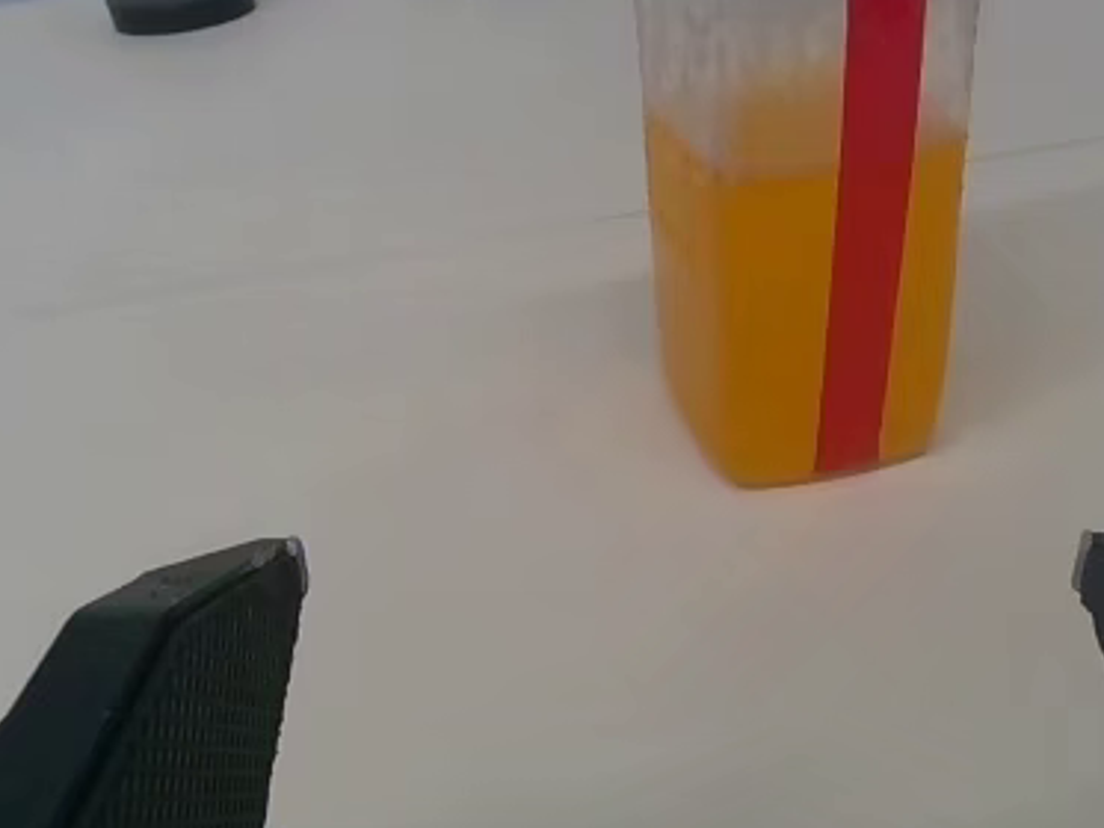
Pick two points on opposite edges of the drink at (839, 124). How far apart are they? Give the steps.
Actual size ≈ 5.6 cm
Endpoints: (643, 124), (969, 124)
Apparent size = 969 - 643 = 326 px
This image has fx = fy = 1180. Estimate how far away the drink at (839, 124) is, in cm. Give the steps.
Distance from the camera = focal length * actual size / apparent size = 1180 * 5.6 / 326 = 20.3 cm
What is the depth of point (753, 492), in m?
0.211
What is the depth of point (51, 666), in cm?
7.2
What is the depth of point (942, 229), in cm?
18.9
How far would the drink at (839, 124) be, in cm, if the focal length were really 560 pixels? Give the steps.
Distance from the camera = focal length * actual size / apparent size = 560 * 5.6 / 326 = 9.6 cm
